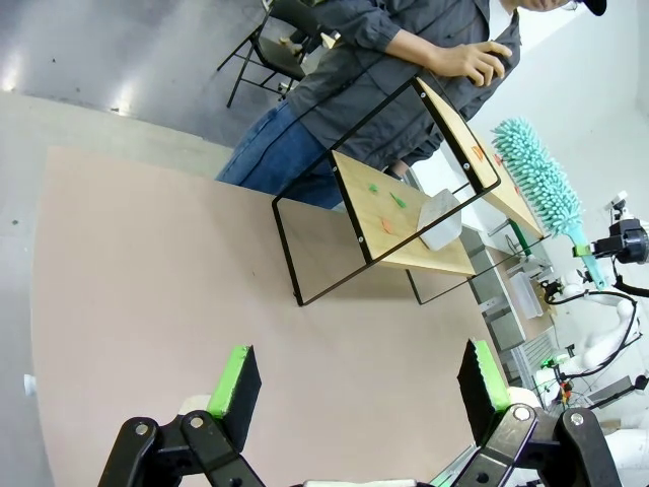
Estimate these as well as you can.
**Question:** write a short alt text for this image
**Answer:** A robot gripper's view of a tan table with a two-tier wood and black metal rack, a teal duster and a person standing behind.

**Question:** Tell me if pixel (600, 120) is beyond 0.9 metres from the camera.
**Answer:** yes

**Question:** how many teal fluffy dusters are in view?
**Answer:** There is one teal duster.

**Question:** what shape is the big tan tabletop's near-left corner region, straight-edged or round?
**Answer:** straight-edged

**Question:** what is distance of the shelf near (401, 203) to the camera
**Answer:** approximately 0.66 metres

**Question:** From where the camera sits, does pixel (622, 89) lie nearer than pixel (69, 218)?
**Answer:** no

**Question:** How far is pixel (597, 178) from me, looking through this camera?
**Answer:** approximately 2.36 metres

